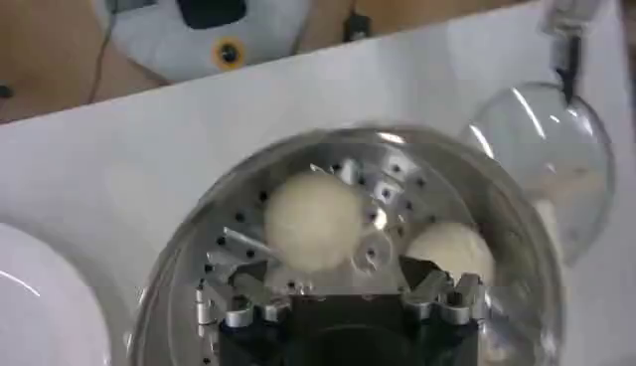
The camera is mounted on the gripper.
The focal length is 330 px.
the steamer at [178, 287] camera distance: 9.5 in
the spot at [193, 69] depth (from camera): 33.8 in
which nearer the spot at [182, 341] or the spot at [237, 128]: the spot at [182, 341]
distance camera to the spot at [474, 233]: 10.9 in
